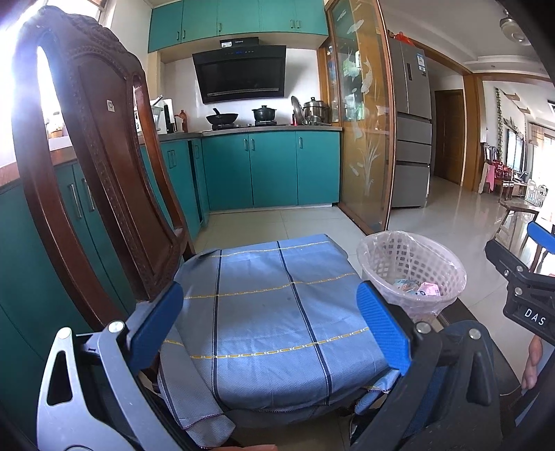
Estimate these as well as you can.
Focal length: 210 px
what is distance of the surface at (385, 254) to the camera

50.6 centimeters.

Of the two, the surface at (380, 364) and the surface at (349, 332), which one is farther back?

The surface at (349, 332).

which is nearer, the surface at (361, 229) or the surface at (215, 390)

The surface at (215, 390).

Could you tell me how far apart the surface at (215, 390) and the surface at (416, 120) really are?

238.1 centimeters.

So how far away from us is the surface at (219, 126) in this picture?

182.9 centimeters.

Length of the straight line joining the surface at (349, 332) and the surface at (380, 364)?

8.2 centimeters.

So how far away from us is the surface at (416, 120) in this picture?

155.1 centimeters.

